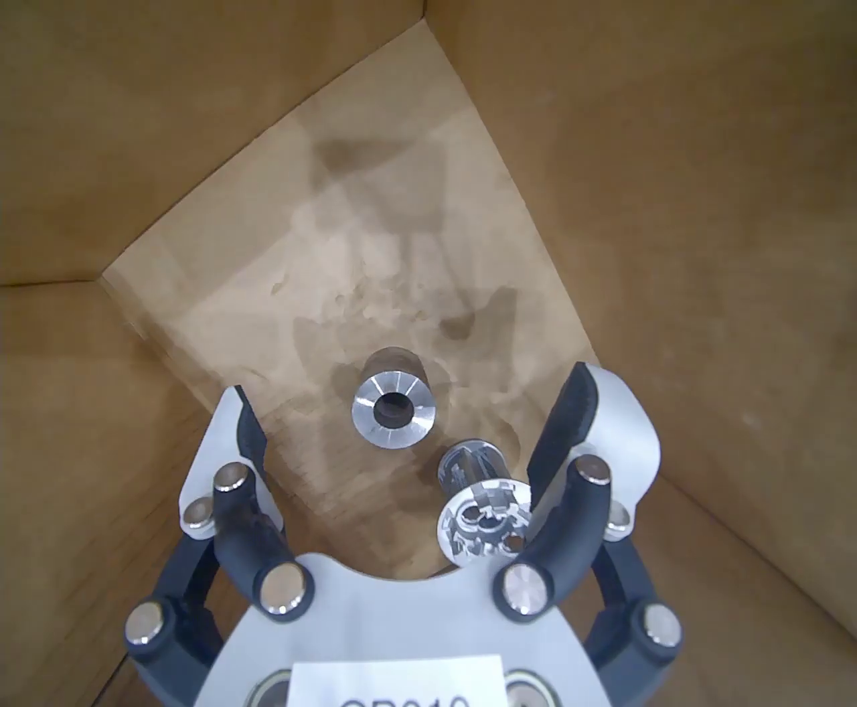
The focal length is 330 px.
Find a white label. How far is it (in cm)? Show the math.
Location: (399, 680)
Edge pixels: (290, 680), (504, 680)
Apparent size = 504 - 290 = 214 px
Actual size ~ 3.6 cm
Distance from the camera = focal length * actual size / apparent size = 330 * 3.6 / 214 = 5.6 cm
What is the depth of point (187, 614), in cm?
6.6
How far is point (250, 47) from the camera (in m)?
0.105
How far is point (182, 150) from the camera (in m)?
0.132
